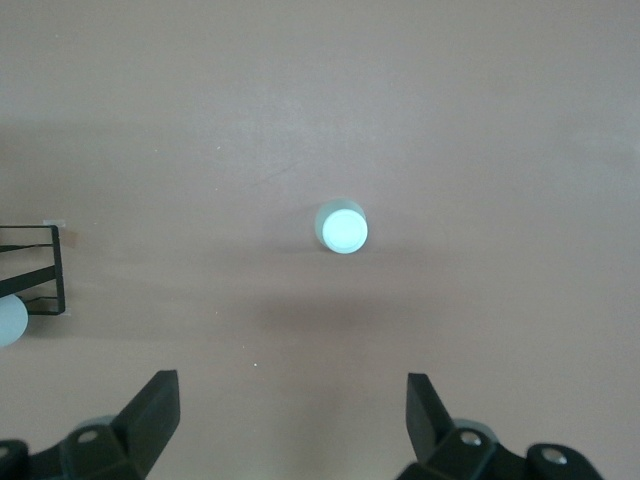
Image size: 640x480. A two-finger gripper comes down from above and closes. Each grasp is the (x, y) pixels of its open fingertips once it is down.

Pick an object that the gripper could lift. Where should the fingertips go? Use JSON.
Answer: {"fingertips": [[318, 245], [368, 213]]}

